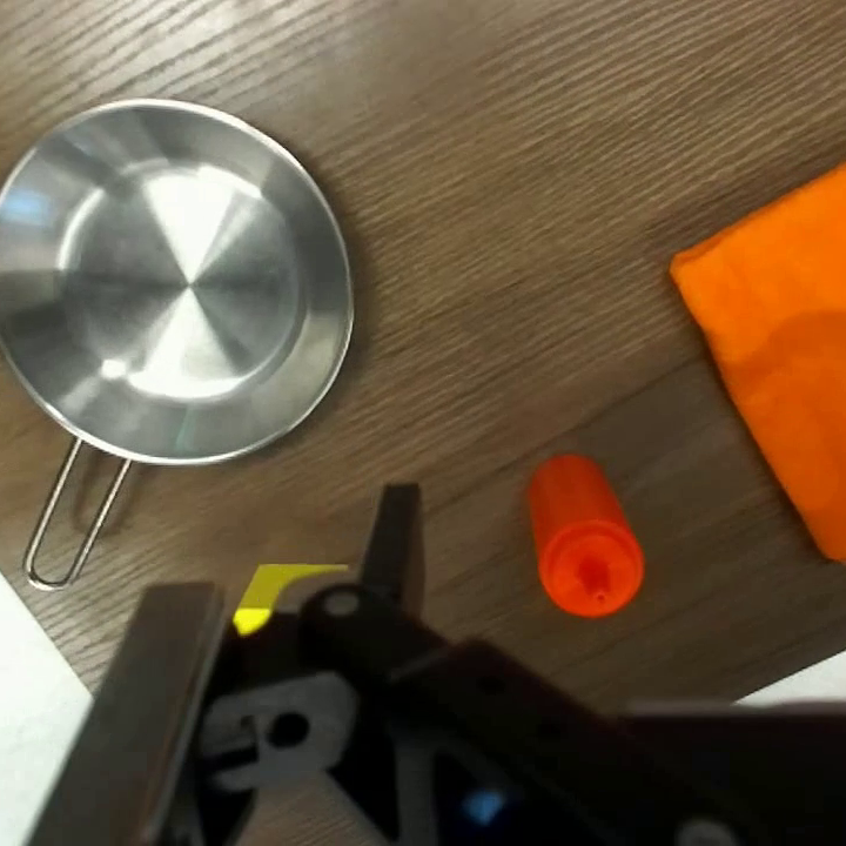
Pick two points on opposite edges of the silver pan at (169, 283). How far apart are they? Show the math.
True size ≈ 13.5 cm
Edges: (5, 354), (353, 302)
Size in the image = sqrt((353 - 5)^2 + (354 - 302)^2) = 352 px
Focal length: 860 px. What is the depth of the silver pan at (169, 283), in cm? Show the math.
Distance from the camera = focal length * true size / size in the image = 860 * 13.5 / 352 = 33.0 cm
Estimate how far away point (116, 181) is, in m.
0.331
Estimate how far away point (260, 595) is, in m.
0.355
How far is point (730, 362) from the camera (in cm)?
35.2
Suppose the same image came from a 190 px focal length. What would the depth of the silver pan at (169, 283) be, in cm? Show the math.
Distance from the camera = focal length * true size / size in the image = 190 * 13.5 / 352 = 7.3 cm
